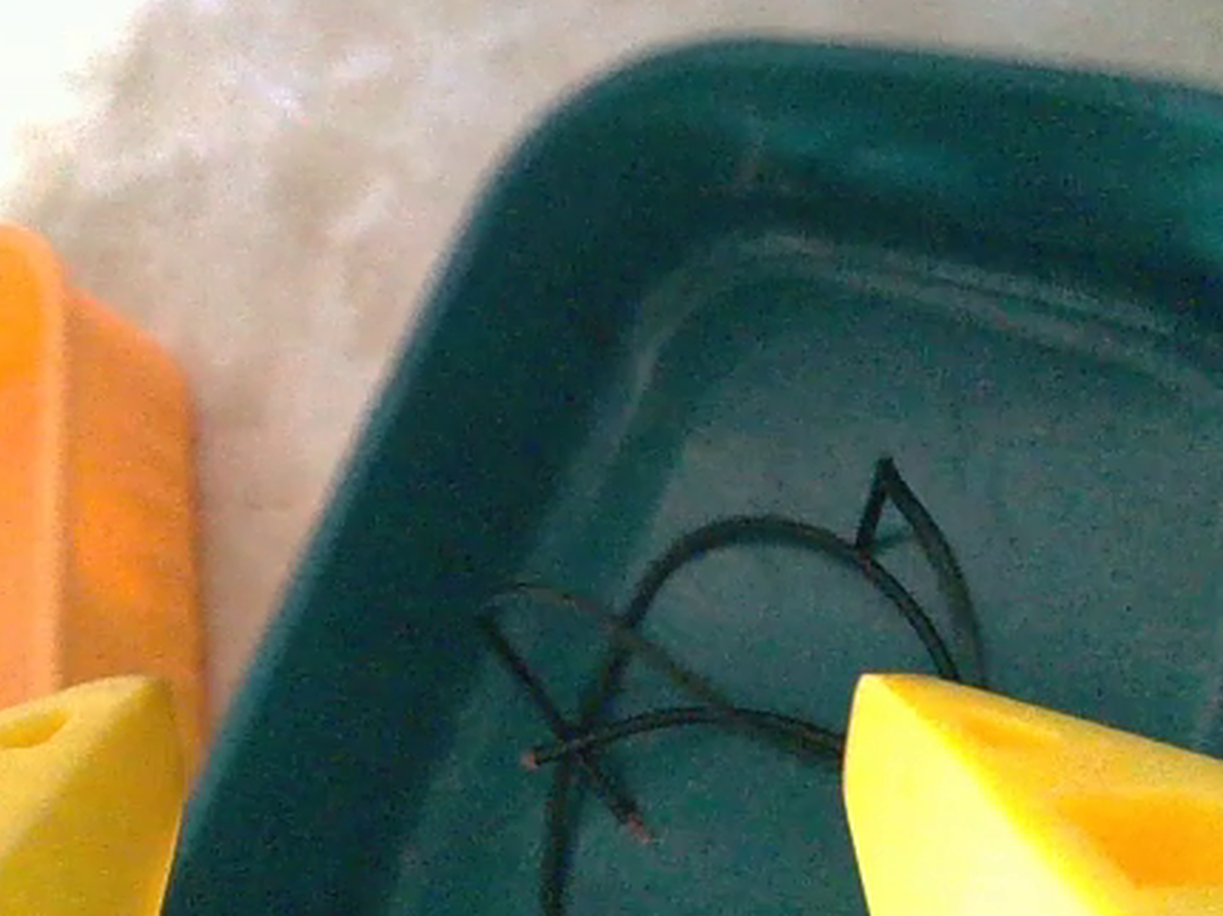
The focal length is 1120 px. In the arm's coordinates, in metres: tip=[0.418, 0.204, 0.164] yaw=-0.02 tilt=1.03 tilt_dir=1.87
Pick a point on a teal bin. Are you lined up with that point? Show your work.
Teal bin: at (1110, 305)
Spot straight below the gripper: (873, 831)
Gap right in the picture ≈ 0.063 m
Gap up in the picture ≈ 0.091 m
Picture right, in the arm's axes = (cos(yaw), sin(yaw)) = (cos(-0.02), sin(-0.02)) = (1.000, -0.020)
Picture up, in the arm's axes = (-sin(yaw), cos(yaw)) = (0.020, 1.000)
Move = gap right × picture right + gap up × picture up = 0.063 × (1.000, -0.020) + 0.091 × (0.020, 1.000) = (0.065, 0.090) m
Target = tip + move = (0.418, 0.204) + (0.065, 0.090) = (0.483, 0.294) m
Distance to move = √(0.065² + 0.090²) = 0.111 m
Lined up (within 0.02 m)? 0.111 ≥ 0.02, so no
